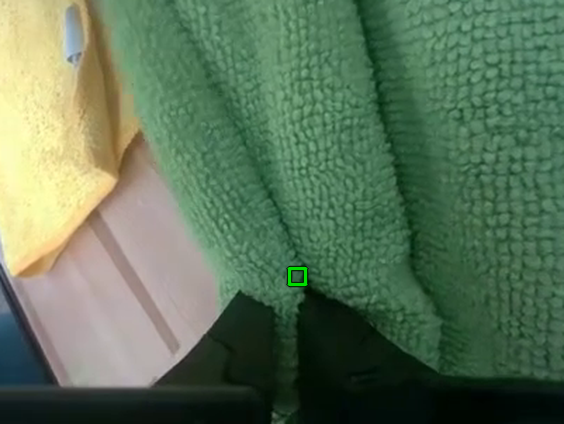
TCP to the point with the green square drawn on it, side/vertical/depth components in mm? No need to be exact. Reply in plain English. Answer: From the current fingertip position, the point with the green square drawn on it is reached by moving 6 mm to the right, 9 mm up and 8 mm back.
